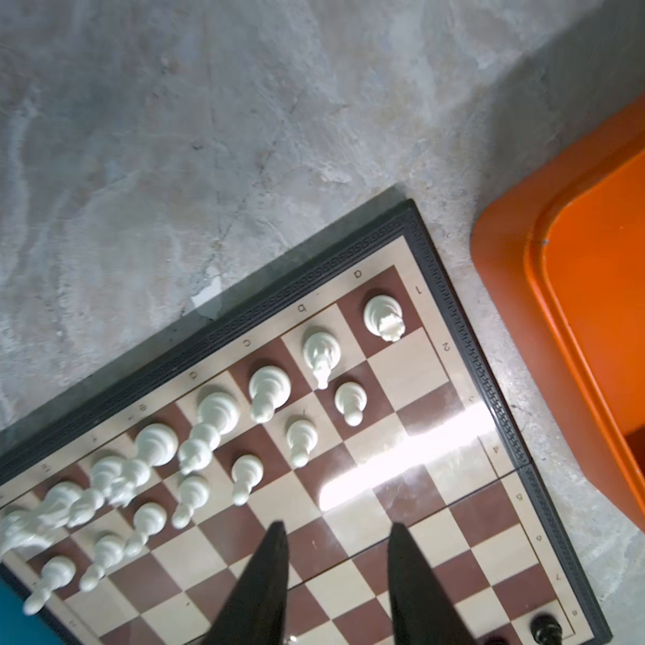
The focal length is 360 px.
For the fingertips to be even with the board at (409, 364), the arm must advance 93 millimetres.
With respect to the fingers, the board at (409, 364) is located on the right.
